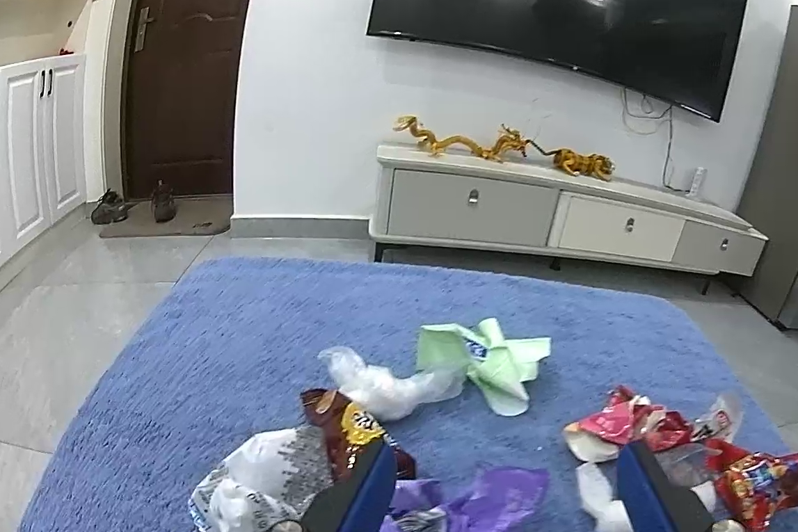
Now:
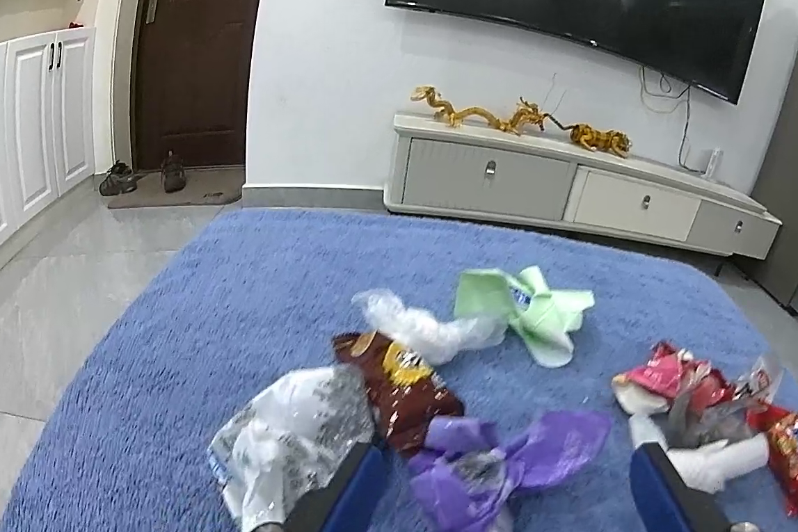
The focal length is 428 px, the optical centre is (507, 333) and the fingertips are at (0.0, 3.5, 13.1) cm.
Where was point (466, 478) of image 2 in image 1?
out of view
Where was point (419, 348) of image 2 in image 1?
[377, 405]
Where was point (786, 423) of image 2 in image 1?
[743, 465]
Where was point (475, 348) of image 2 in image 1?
[433, 400]
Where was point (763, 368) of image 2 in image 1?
[723, 408]
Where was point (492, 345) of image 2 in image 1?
[450, 397]
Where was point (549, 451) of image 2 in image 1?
[492, 506]
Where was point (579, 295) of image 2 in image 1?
[536, 344]
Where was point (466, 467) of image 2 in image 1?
[408, 524]
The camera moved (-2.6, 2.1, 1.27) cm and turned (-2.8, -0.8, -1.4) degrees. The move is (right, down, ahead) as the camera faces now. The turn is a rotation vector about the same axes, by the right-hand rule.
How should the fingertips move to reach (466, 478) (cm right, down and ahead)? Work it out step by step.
In image 1: out of view, so can't triangulate
Depth by eye ≈ 15.7 cm
Right of the camera ≈ -1.6 cm
Down from the camera ≈ 5.5 cm
From the fingertips = (right, down, depth) - fingertips = (-1.6, 5.5, 15.7) - (0.0, 3.5, 13.1) = (-1.6, 2.0, 2.6) cm
Is that point where the fingertips would close? no
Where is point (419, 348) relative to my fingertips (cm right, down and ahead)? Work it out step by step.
In image 1: (377, 405)
Lens distortion: too large to triangulate
Depth by eye ≈ 24.6 cm
Right of the camera = (x - centre x) * depth / focal length = (419 - 507) * 24.6 / 428 = -5.1 cm
Down from the camera = (y - centre y) * depth / focal length = (348 - 333) * 24.6 / 428 = 0.9 cm
From the fingertips = (right, down, depth) - fingertips = (-5.1, 0.9, 24.6) - (0.0, 3.5, 13.1) = (-5.1, -2.6, 11.5) cm
Is that point where the fingertips would close? no
